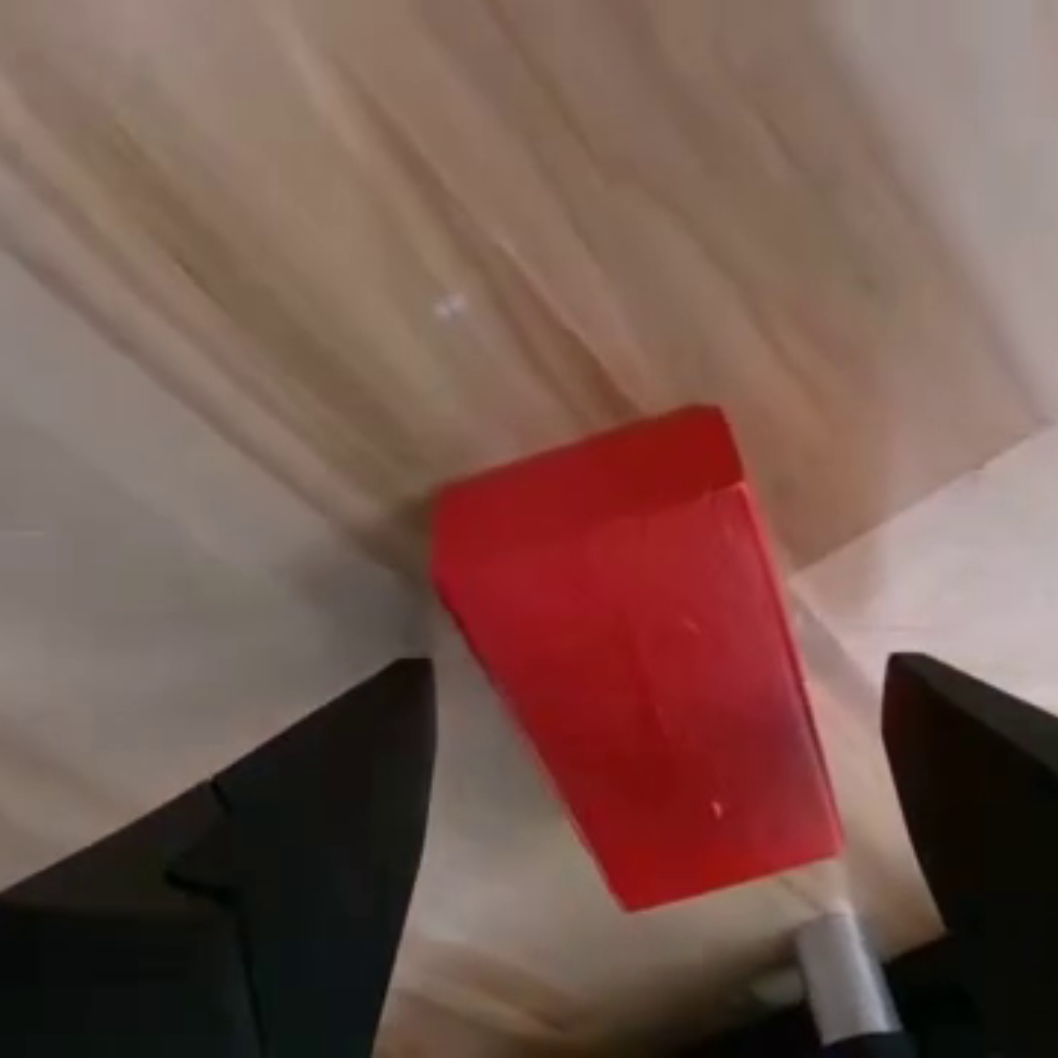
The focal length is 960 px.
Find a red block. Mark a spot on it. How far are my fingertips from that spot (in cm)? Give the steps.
Where the fingertips would meet: at (671, 694), depth ≈ 10.9 cm
Red block: at (639, 662), depth ≈ 9.4 cm
Forward = object depth − fingertip depth = 9.4 − 10.9 = -1.5 cm
Right of the fingertips ≈ -0.5 cm
Down from the fingertips ≈ -0.6 cm
Total distance = √(forward² + right² + down²) = √((-1.5)² + (-0.5)² + (-0.6)²) = 1.7 cm
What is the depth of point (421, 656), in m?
0.113
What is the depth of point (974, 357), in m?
0.096
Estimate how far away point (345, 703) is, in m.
0.092
